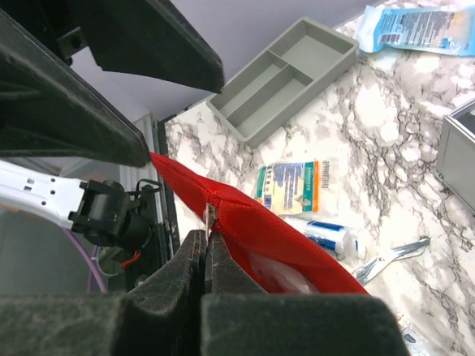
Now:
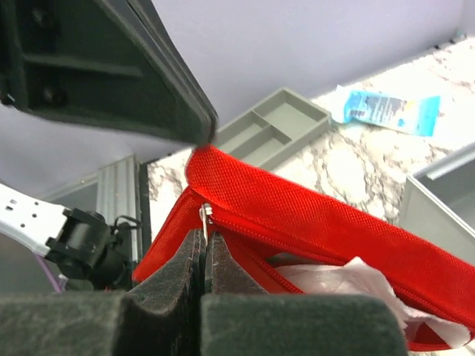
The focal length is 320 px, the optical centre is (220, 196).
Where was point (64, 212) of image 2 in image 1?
[81, 185]
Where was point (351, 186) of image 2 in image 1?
[382, 128]
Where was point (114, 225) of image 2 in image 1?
[136, 189]
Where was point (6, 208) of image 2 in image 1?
[25, 188]
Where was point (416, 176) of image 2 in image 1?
[455, 115]
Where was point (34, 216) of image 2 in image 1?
[53, 192]
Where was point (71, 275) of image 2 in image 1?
[99, 244]
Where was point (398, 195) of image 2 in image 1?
[438, 134]
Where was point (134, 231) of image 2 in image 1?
[157, 193]
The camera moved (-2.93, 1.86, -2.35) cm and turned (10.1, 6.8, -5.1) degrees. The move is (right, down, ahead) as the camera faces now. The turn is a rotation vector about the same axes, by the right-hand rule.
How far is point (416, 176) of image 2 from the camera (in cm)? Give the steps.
Match in image 1: (455, 115)
Lens distortion: too large to triangulate
Depth ≈ 34.6 cm
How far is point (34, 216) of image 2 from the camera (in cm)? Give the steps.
Match in image 1: (53, 192)
Lens distortion: small
Without the rotation = (53, 192) rotated by (-10.1, -6.8, 5.1) degrees = (-2, 233)
Disparity in x = -2 - 34 = -36 px
Pixels from centre = -2 - 220 = -222 px
Depth = (focal length · move right - pixels from centre · move ahead) / disparity = (320 · (-2.93) - (-222) · (-2.35)) / (-36) = (-937.6 - 521.7) / (-36) = -1459.3 / (-36) = 40.5 cm
